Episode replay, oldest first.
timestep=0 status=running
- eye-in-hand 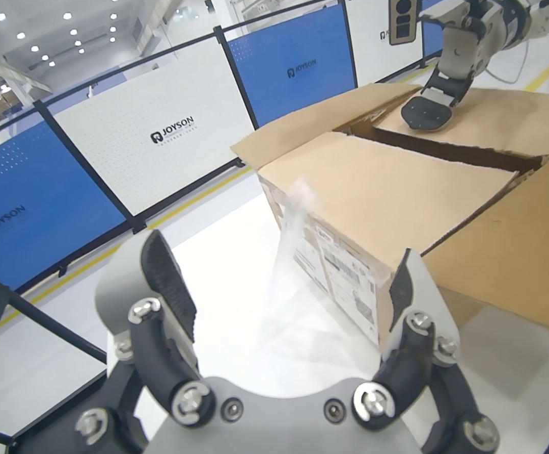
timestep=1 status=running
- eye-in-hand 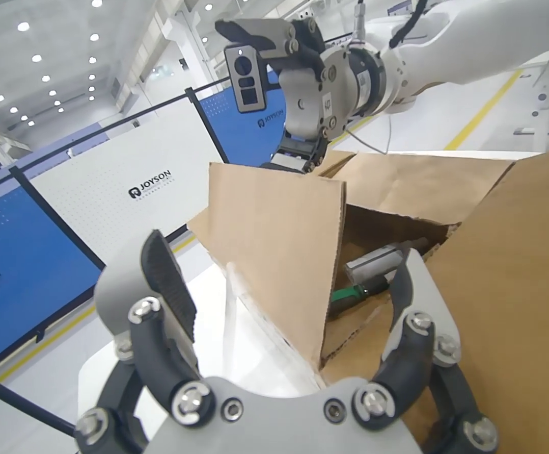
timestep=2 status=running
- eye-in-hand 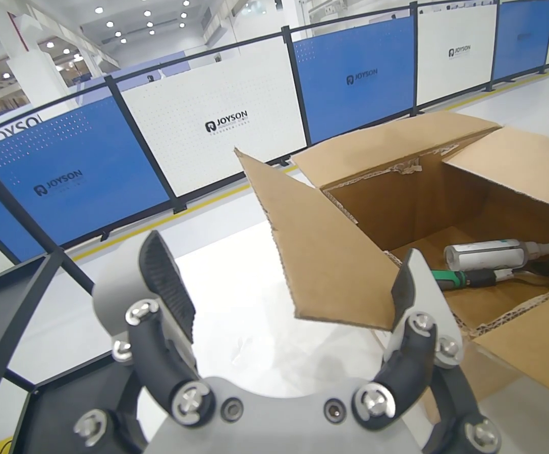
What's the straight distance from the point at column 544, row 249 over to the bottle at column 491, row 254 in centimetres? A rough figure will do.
7 cm

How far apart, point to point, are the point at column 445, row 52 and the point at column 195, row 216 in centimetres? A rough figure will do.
335 cm

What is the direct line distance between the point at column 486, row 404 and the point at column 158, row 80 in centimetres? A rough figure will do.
250 cm

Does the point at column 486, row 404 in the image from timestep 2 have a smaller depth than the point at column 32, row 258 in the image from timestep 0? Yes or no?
yes

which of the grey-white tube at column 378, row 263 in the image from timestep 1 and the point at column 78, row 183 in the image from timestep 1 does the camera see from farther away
the point at column 78, row 183 in the image from timestep 1

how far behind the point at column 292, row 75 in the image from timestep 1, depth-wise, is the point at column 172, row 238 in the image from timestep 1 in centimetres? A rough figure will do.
226 cm

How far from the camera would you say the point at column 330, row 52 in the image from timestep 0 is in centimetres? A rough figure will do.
269 cm

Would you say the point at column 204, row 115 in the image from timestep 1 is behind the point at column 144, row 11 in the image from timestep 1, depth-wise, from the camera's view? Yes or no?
no

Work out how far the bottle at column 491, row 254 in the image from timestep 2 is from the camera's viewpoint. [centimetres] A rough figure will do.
30 cm

